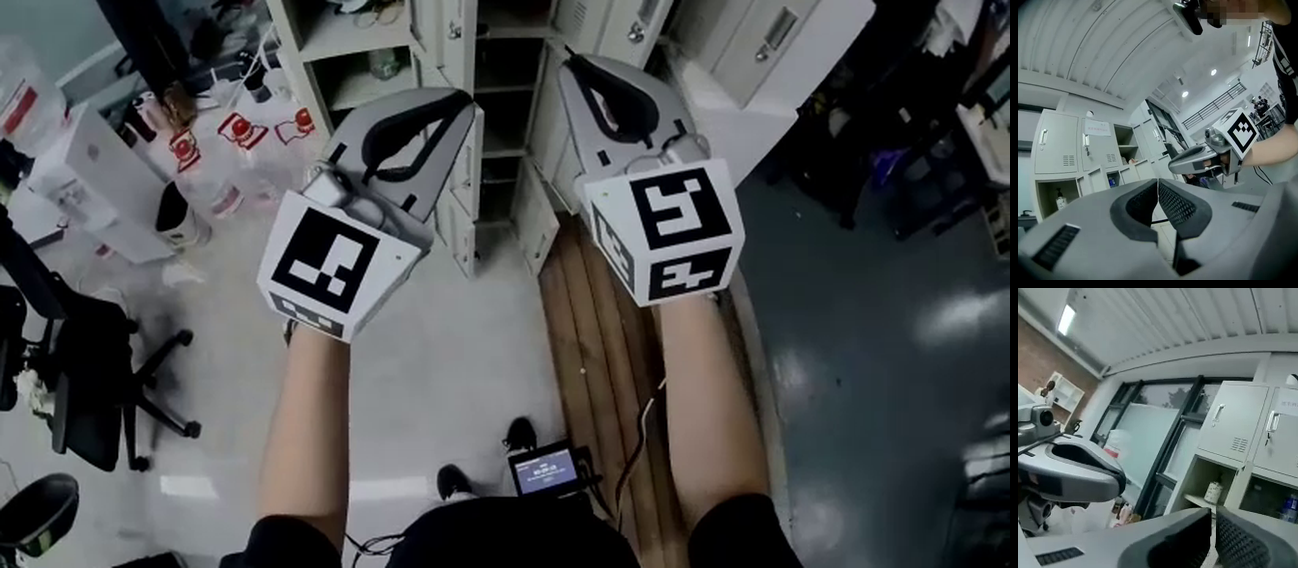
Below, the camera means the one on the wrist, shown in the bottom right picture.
Estimate the camera's range to the bottle at column 1289, row 506. Answer in cm. Answer in JSON.
Answer: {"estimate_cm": 37}
How far is point column 1116, row 408 from where the picture was taken, in cm? Answer in JSON.
Answer: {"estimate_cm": 371}
From where this photo was taken, how far away is point column 1143, row 401, in cm? Answer in JSON.
Answer: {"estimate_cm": 301}
Does point column 1093, row 509 sit beyond the 300 cm mark from the camera? Answer in JSON.
Answer: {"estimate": false}
